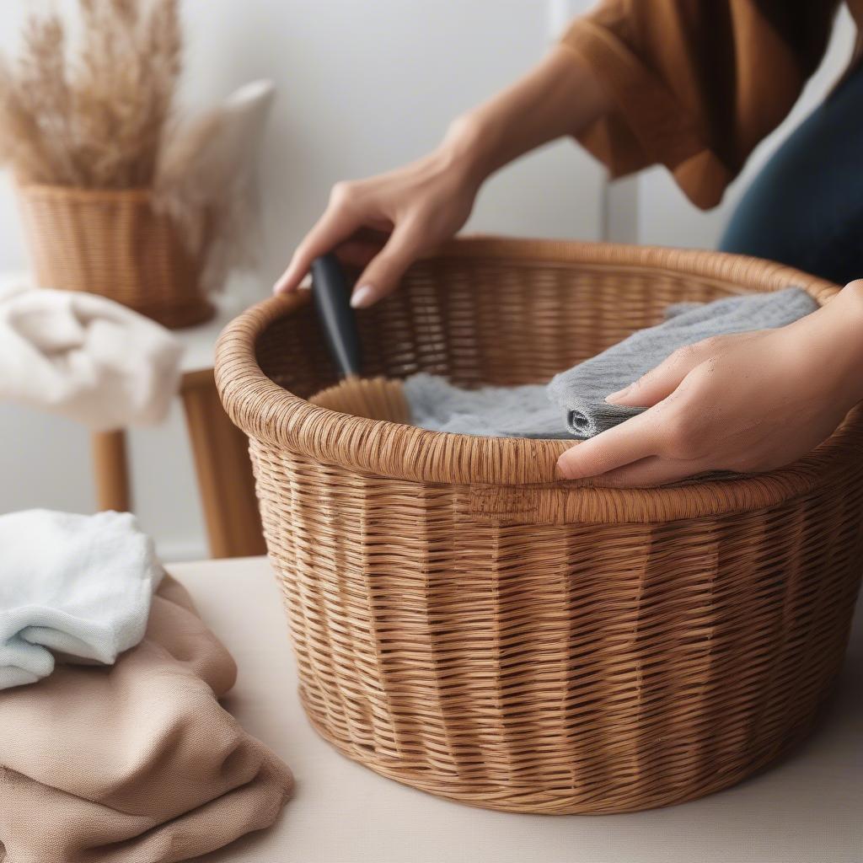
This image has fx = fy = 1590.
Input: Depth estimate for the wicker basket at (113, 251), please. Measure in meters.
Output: Somewhere near 1.805 m.
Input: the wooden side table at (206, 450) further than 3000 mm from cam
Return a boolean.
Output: False
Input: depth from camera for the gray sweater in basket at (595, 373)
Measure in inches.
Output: I'd say 44.3 in.
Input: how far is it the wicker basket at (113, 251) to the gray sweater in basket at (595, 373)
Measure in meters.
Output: 0.847 m or so.
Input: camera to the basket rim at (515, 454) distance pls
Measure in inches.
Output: The basket rim at (515, 454) sits about 39.8 in away.
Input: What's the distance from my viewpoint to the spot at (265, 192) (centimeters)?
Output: 205.8 cm, roughly.
